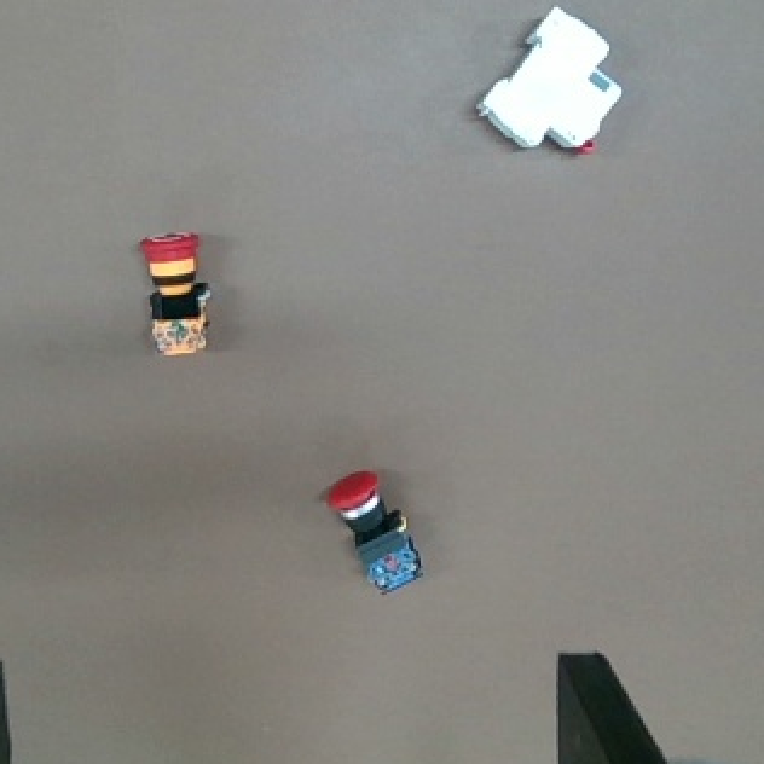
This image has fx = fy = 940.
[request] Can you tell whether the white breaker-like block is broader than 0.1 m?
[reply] No
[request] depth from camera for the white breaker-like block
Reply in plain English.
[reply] Roughly 0.580 m from the viewpoint.
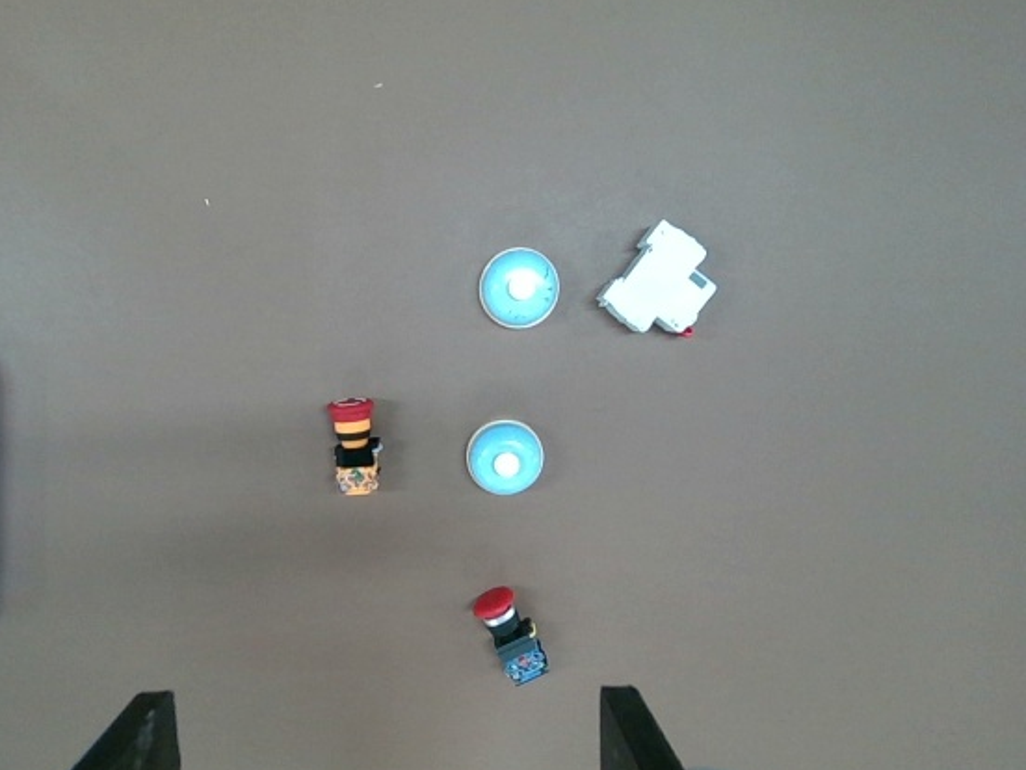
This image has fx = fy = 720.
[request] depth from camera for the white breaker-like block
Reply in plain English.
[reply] Roughly 0.552 m from the viewpoint.
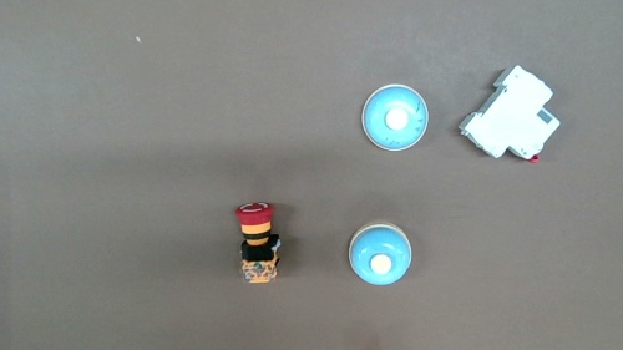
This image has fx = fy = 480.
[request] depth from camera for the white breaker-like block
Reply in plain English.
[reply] Roughly 0.441 m from the viewpoint.
